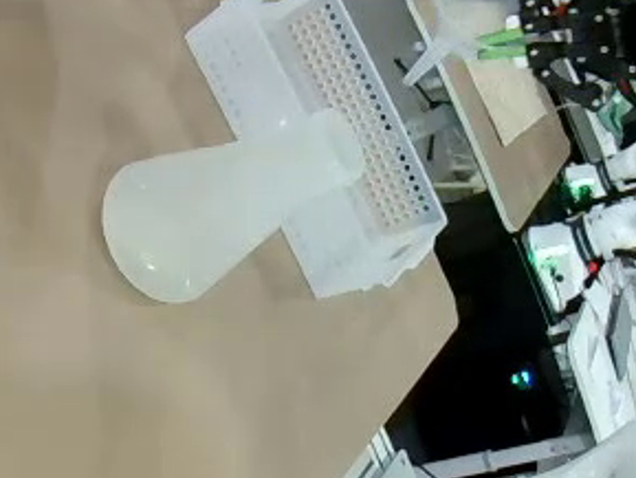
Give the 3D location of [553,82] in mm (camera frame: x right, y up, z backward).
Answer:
(188, 128, -614)

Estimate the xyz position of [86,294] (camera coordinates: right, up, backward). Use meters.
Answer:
(-0.146, -0.033, -0.488)

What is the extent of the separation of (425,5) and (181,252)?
1455 millimetres

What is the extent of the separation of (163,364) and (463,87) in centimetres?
146.3

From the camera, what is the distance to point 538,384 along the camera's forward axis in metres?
2.842

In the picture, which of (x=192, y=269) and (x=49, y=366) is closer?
(x=49, y=366)

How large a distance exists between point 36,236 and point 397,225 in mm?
489

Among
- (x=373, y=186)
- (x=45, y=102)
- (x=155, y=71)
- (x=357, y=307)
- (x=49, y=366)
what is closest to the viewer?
(x=49, y=366)

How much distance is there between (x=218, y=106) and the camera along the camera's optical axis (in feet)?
2.284

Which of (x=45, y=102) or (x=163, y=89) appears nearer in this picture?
(x=45, y=102)

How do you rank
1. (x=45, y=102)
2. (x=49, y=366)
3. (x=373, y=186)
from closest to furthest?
(x=49, y=366) → (x=45, y=102) → (x=373, y=186)

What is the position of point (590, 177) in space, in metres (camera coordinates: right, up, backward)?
(0.950, 0.233, -2.675)

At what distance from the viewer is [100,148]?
547mm

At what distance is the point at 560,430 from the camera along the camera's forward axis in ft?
9.270

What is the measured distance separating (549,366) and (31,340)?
2.667 meters

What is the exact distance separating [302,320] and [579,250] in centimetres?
141.0

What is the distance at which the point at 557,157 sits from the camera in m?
2.514

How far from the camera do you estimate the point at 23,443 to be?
1.331 feet

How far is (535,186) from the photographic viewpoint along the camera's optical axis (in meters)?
2.140

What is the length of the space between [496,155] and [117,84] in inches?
56.08

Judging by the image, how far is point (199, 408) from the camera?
53.8cm

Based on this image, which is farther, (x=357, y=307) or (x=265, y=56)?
(x=357, y=307)

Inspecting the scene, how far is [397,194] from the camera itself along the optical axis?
0.880 m
